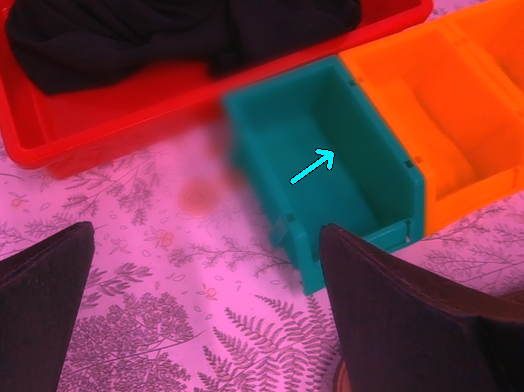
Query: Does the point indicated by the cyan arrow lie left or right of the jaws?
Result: Right
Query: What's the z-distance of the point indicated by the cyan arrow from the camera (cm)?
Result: About 40.9 cm
